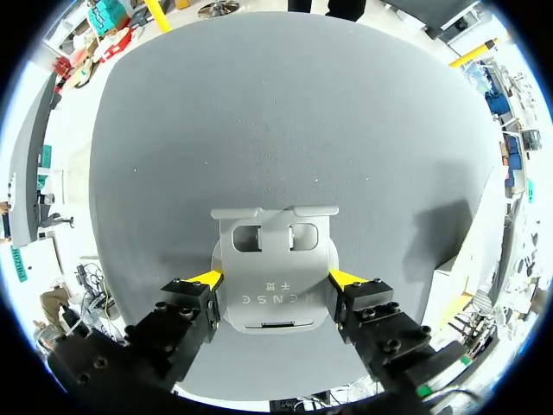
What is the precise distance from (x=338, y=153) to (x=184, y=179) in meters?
0.167

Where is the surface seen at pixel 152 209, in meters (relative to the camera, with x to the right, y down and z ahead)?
(-0.140, 0.007, 0.169)

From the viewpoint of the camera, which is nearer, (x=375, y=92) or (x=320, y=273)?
(x=320, y=273)

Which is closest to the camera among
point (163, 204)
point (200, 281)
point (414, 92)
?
point (200, 281)

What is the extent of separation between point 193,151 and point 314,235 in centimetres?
15.0

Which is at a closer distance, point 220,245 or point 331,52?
point 220,245

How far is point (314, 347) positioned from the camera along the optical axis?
0.195 m

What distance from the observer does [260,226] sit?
0.094 m

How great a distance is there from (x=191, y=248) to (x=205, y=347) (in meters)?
0.155

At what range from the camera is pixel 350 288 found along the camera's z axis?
73mm

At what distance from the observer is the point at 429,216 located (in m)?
0.204

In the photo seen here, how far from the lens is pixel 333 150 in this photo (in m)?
0.186

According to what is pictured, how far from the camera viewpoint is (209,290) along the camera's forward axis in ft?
0.249

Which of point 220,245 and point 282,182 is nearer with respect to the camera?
point 220,245

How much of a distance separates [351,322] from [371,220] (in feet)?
0.512

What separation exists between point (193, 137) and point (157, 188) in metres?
0.068

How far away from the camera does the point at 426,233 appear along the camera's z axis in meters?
0.205

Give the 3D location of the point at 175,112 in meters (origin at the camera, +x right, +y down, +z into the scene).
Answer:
(-0.117, -0.104, 0.167)

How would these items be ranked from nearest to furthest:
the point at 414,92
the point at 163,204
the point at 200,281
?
the point at 200,281 → the point at 163,204 → the point at 414,92

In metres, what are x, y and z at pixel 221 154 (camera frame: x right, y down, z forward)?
(-0.057, -0.050, 0.175)

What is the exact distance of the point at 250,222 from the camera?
0.092 meters

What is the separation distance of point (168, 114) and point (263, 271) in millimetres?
198

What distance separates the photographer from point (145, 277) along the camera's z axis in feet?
0.558
